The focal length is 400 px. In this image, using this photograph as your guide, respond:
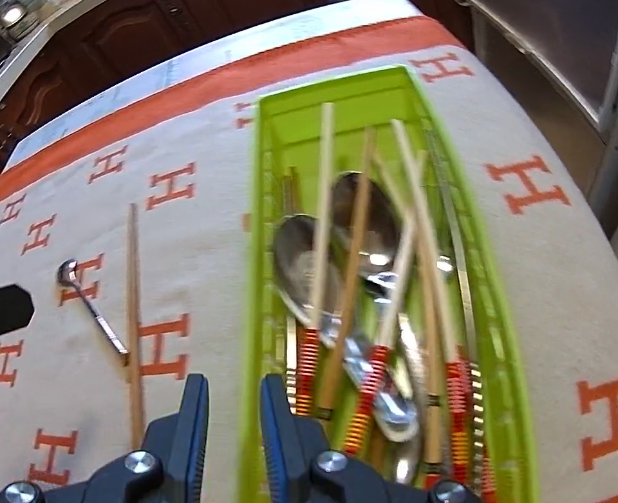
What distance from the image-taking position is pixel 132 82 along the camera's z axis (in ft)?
1.627

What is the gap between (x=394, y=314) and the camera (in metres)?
0.179

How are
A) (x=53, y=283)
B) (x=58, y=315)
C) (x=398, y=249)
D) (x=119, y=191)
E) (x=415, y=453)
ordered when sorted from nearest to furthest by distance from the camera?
(x=415, y=453), (x=398, y=249), (x=58, y=315), (x=53, y=283), (x=119, y=191)

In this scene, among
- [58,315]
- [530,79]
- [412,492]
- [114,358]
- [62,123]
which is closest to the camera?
[412,492]

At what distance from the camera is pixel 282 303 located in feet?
0.690

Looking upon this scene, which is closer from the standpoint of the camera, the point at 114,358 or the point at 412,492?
the point at 412,492

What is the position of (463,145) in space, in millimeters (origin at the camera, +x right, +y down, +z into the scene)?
(114, -77, 263)

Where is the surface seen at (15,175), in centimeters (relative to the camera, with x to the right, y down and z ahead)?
(-42.4, -12.5, 45.6)

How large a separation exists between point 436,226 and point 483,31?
96.3 centimetres

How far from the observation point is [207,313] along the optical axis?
0.240 meters

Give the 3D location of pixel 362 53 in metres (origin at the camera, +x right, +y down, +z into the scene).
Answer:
(0.061, -0.197, 0.360)

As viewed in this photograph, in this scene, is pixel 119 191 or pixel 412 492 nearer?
pixel 412 492

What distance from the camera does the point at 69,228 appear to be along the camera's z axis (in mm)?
335

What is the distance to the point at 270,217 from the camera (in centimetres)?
22.8

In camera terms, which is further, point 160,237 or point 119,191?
point 119,191

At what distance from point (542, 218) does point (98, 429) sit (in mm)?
313

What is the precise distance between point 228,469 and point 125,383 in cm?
9.4

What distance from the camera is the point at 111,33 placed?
836 mm

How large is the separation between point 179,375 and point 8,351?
197 millimetres

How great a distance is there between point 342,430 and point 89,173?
37.0 cm

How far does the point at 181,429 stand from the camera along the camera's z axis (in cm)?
8.6

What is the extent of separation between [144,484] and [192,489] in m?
0.010

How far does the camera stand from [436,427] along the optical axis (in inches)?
6.17
